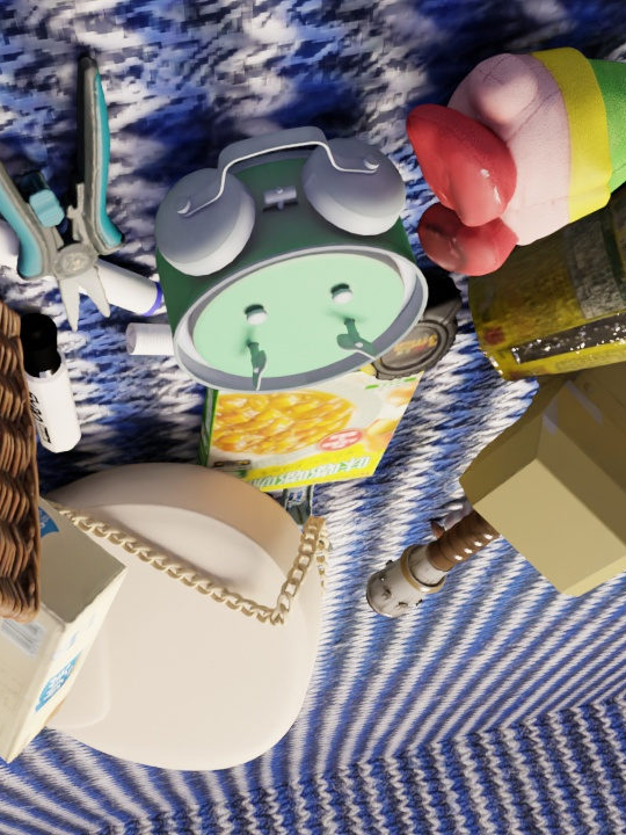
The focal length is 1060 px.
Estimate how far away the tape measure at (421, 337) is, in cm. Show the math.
Edge pixels: (444, 270), (384, 380)
Actual size ≈ 7.2 cm
Size in pixels = √((444 − 384)² + (380 − 270)²) = 125 px
Depth = focal length × actual size / size in pixels = 1060 × 7.2 / 125 = 61.1 cm
